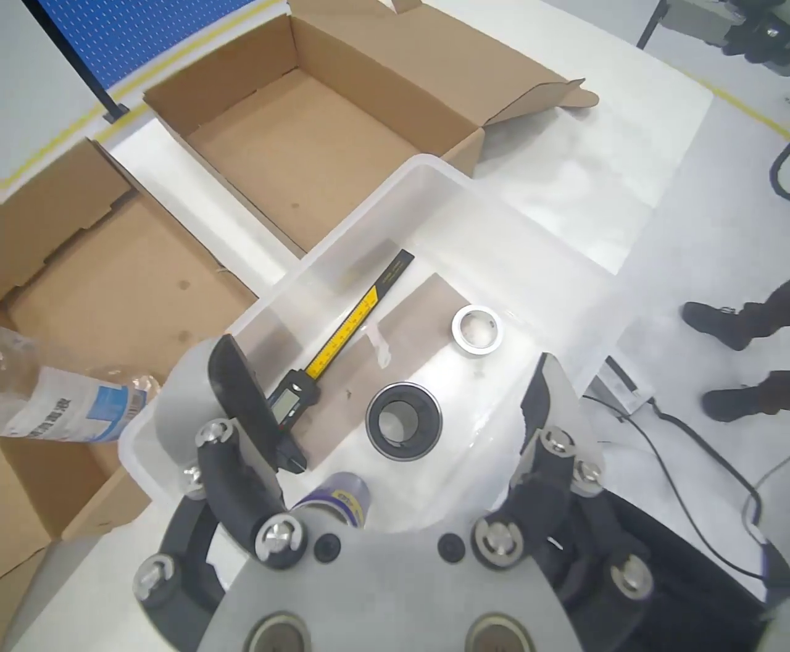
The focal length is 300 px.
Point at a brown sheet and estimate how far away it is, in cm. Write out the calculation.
Position in the image: (407, 320)
Opposite edges: (297, 439), (456, 291)
Size in the image = sqrt((456 - 297)**2 + (439 - 291)**2) = 217 px
True size ~ 20.7 cm
Distance = focal length * true size / size in the image = 300 * 20.7 / 217 = 28.6 cm
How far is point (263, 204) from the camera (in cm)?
33.2
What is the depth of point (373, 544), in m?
0.060
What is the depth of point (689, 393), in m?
0.943
